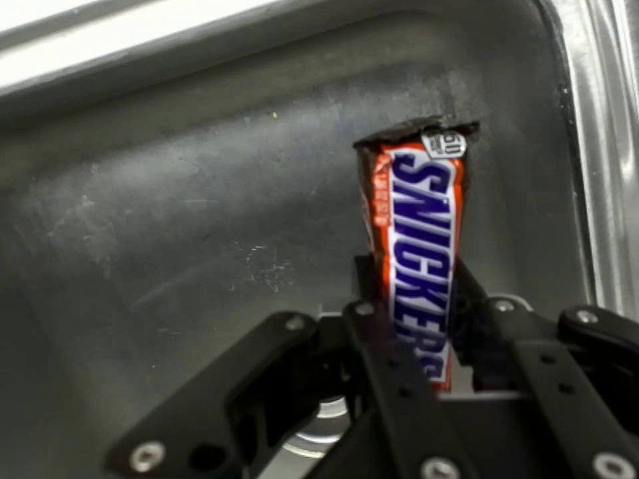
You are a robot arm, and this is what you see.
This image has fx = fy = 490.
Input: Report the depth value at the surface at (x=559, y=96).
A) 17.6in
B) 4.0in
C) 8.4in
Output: C
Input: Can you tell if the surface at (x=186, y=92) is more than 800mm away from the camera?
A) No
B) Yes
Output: A
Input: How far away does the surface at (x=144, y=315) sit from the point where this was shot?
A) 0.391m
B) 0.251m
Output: A
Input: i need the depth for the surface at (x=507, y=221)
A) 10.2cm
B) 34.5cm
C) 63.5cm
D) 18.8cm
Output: B
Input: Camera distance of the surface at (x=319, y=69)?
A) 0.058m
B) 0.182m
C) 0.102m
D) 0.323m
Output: D
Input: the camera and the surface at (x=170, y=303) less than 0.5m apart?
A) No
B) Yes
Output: B
